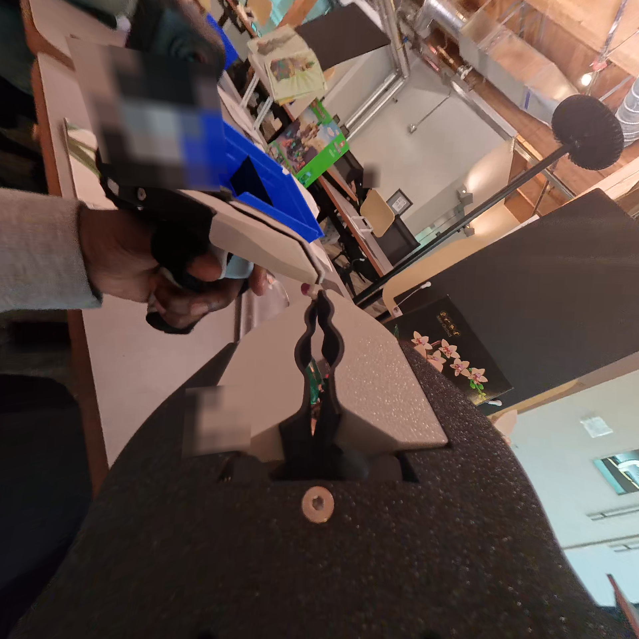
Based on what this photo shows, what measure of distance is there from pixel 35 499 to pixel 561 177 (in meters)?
5.588

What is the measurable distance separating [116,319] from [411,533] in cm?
31.6

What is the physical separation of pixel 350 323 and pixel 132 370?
9.73 inches

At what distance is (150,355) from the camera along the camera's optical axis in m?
0.277

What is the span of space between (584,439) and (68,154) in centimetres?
535.1

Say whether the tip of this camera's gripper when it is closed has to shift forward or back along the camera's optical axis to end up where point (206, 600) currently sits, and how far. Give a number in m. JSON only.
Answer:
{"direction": "back", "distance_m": 0.104}

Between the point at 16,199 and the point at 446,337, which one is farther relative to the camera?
the point at 446,337

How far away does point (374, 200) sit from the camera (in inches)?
85.65

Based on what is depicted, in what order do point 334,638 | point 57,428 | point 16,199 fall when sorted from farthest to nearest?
1. point 57,428
2. point 16,199
3. point 334,638

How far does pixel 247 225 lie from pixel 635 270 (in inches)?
27.09

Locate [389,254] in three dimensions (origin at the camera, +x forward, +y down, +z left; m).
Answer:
(3.014, -0.731, -0.788)

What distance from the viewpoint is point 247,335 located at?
97mm

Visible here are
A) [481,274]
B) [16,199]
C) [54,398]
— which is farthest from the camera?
[481,274]

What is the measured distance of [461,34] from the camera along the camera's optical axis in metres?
3.078

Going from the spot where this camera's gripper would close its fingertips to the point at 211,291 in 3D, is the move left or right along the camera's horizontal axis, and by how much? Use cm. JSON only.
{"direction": "left", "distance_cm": 6.9}

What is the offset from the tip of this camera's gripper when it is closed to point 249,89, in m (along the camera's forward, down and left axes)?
(0.915, -0.899, 0.274)

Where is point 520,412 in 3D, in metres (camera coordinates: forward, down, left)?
(3.886, 1.343, -2.916)

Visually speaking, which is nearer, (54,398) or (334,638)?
(334,638)

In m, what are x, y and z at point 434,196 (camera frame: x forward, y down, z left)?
(4.748, -2.178, -2.043)

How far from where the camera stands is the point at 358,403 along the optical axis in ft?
0.239

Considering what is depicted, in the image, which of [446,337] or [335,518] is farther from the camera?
[446,337]

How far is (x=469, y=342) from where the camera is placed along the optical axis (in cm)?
46.8

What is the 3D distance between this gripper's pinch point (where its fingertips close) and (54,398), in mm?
414

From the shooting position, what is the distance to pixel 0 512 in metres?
0.239

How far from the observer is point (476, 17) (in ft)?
9.847

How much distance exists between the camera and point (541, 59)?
266.9cm

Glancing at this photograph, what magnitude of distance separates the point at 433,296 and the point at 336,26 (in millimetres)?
1135
